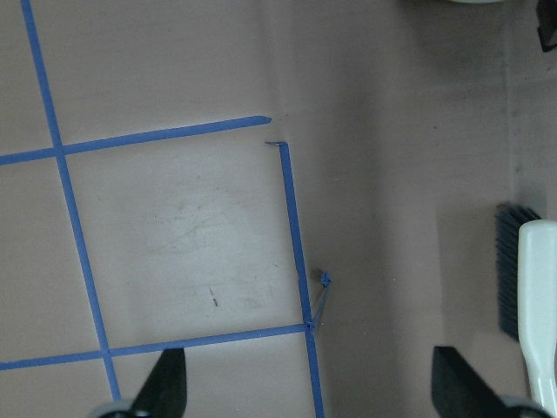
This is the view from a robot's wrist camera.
- How far to go forward till I'm level with the brush handle at pixel (536, 234) (millimetres)?
- 230 millimeters
- Is the brush handle at pixel (536, 234) on the gripper's right or left side?
- right
- Tell me the up/down offset of the brush handle at pixel (536, 234) relative to the end effector's line of sight in the wrist image. Use millimetres.
- 9 millimeters up
